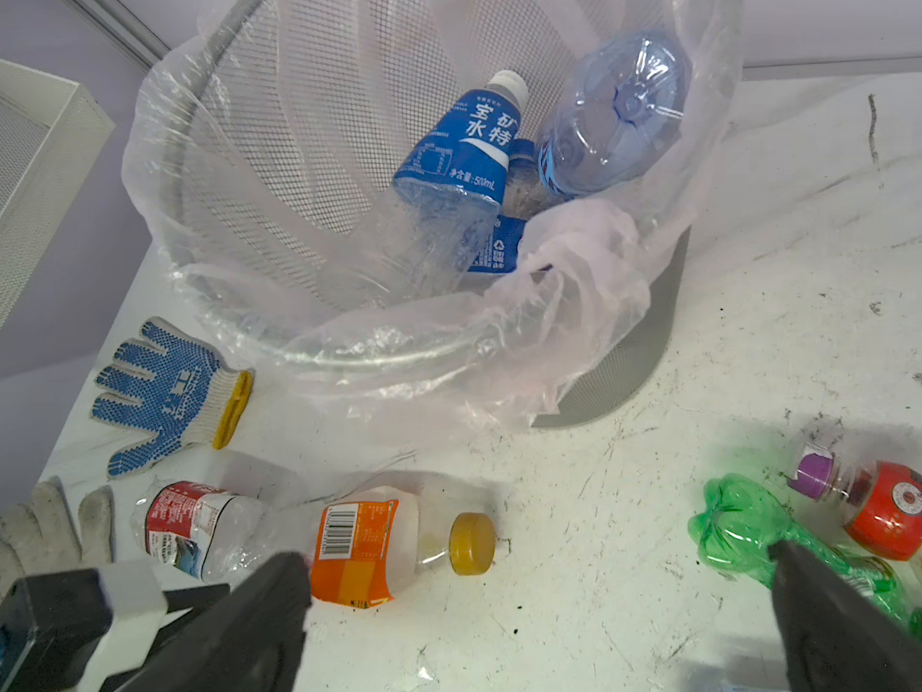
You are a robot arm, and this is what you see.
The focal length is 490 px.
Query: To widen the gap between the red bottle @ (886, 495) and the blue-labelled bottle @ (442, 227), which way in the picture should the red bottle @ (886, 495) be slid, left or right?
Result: Right.
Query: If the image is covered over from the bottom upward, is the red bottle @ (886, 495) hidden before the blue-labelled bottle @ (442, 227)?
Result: Yes.
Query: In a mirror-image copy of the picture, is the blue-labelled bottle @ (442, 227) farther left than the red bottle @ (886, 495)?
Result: No.
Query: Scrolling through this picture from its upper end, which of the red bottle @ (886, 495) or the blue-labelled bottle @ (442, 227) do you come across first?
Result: The blue-labelled bottle.
